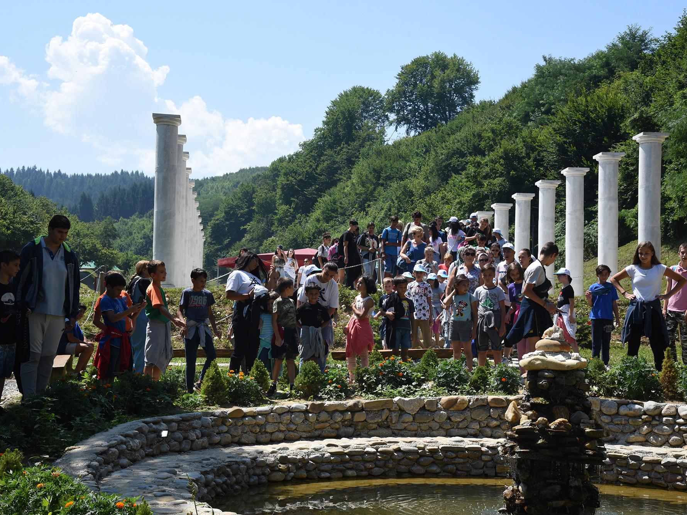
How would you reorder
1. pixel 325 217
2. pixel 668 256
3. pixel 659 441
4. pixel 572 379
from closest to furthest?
pixel 572 379 → pixel 659 441 → pixel 668 256 → pixel 325 217

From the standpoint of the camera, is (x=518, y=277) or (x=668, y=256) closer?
(x=518, y=277)

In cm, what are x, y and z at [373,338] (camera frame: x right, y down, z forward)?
(42, 116, 1094)

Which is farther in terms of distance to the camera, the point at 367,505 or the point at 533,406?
the point at 367,505

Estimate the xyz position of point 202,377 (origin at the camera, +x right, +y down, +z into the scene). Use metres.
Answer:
(-1.97, 1.67, 10.64)

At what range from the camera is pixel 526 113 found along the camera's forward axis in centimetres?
5258

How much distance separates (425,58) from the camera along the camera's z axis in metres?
78.5

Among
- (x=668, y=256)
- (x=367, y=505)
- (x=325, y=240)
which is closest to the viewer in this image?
(x=367, y=505)

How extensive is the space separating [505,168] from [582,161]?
233 inches

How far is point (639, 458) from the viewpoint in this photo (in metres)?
8.67

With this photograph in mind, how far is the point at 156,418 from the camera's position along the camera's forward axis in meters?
8.39

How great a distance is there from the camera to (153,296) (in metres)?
9.49

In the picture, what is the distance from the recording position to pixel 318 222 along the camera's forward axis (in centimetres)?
7691

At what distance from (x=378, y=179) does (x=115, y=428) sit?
6733 centimetres

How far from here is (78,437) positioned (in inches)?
291

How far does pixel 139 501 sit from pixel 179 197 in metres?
19.5

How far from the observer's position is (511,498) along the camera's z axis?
21.1ft

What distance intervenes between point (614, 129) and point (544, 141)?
13.5 ft

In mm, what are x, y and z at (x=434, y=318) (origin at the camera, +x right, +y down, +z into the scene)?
(1622, 1100, 13741)

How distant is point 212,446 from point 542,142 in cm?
3563

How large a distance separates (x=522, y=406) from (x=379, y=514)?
183 cm

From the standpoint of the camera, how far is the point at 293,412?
31.1 ft

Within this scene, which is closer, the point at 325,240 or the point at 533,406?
the point at 533,406
